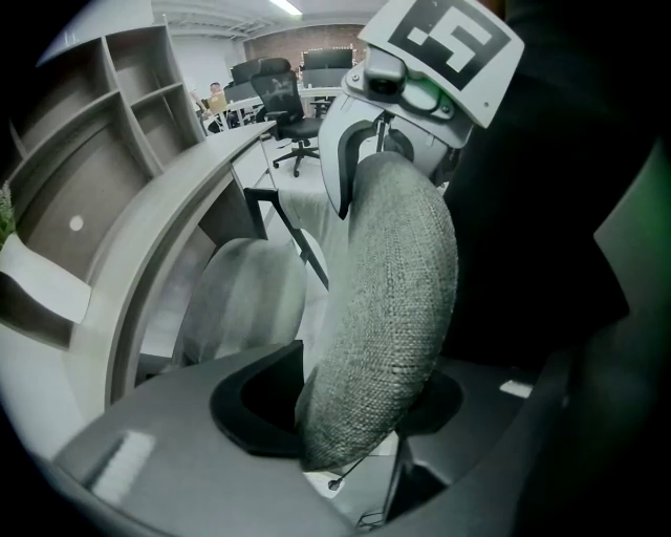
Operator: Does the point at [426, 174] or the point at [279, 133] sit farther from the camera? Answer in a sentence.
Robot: Checking the point at [426, 174] against the point at [279, 133], the farther from the camera turns out to be the point at [279, 133].
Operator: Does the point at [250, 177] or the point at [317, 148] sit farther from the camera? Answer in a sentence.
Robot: Checking the point at [250, 177] against the point at [317, 148], the farther from the camera turns out to be the point at [317, 148].
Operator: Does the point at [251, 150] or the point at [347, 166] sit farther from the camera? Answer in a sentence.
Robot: Checking the point at [251, 150] against the point at [347, 166], the farther from the camera turns out to be the point at [251, 150].
